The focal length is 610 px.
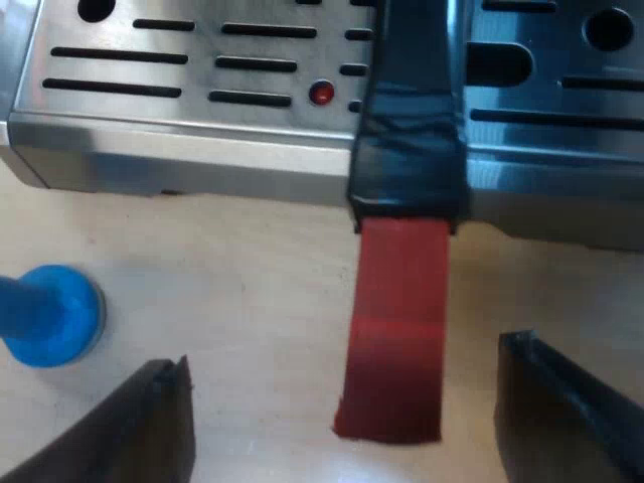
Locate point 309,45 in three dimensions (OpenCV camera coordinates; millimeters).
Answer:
(-9, -88, 263)

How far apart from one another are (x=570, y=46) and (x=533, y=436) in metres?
0.193

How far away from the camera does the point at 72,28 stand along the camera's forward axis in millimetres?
281

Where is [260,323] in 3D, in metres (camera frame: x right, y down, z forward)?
(-0.034, 0.035, 0.299)

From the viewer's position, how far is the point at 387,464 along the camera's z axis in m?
0.276

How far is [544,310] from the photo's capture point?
28.0 centimetres

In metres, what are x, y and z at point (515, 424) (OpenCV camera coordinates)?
(0.032, 0.030, 0.106)

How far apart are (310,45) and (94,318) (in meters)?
0.165

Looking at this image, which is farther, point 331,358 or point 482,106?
point 331,358

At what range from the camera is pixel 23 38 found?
0.939ft

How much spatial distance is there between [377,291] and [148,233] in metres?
0.213

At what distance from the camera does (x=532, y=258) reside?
0.286m

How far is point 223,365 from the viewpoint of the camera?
0.297m

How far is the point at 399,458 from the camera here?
276mm

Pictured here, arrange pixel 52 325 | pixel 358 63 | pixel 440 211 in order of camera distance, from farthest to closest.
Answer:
1. pixel 52 325
2. pixel 358 63
3. pixel 440 211

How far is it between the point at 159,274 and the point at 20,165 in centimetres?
8.2

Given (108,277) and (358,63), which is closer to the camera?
(358,63)

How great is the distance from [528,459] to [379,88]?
0.277ft

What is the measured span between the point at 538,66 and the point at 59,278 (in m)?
0.237

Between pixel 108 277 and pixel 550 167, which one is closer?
pixel 550 167

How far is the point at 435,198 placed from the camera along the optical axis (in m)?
0.132

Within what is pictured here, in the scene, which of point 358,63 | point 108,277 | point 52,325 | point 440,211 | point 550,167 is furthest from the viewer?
point 108,277

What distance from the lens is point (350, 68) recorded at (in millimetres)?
257
